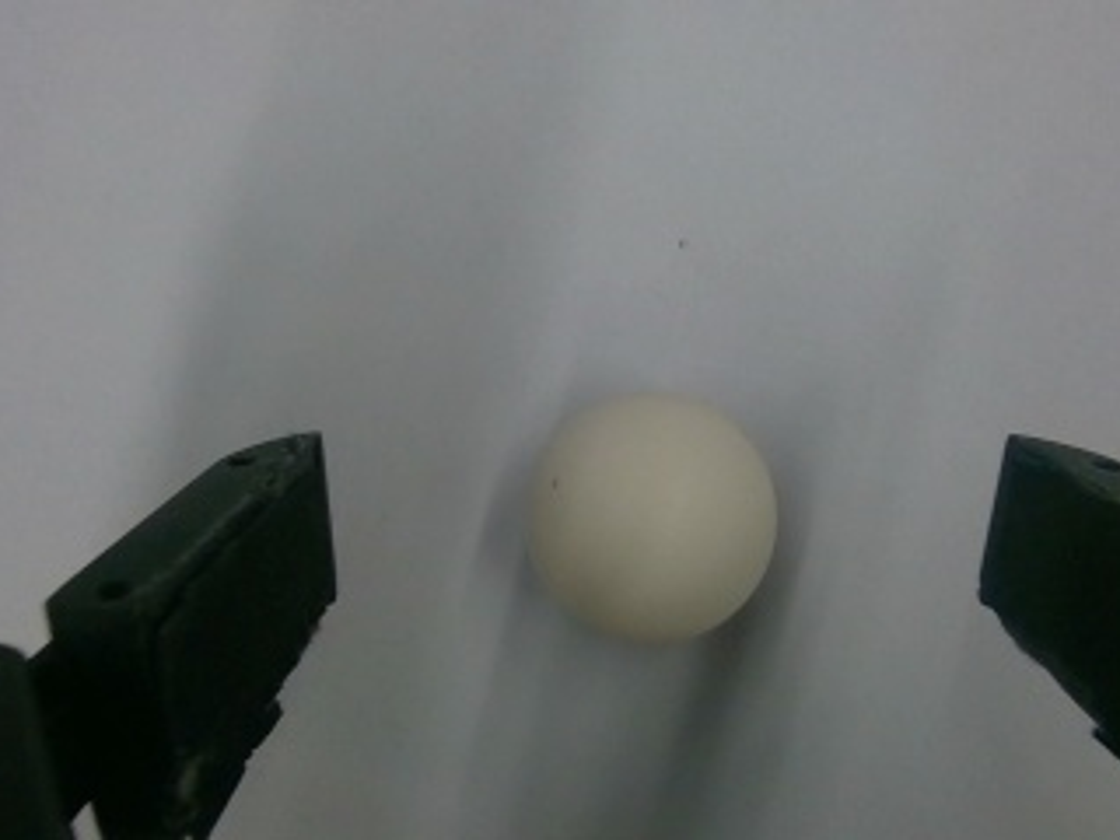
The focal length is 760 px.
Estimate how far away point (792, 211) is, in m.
0.141
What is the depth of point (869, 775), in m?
0.132
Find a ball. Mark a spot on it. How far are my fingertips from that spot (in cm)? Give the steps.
Where the fingertips would meet: pixel (660, 463), depth ≈ 11.2 cm
Ball: pixel (649, 516), depth ≈ 10.4 cm
Ahead = object depth − fingertip depth = 10.4 − 11.2 = -0.8 cm
Right of the fingertips ≈ -0.2 cm
Down from the fingertips ≈ 0.7 cm
Straight-line distance = √(ahead² + right² + down²) = √((-0.8)² + (-0.2)² + 0.7²) = 1.1 cm
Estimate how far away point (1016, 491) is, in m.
0.087
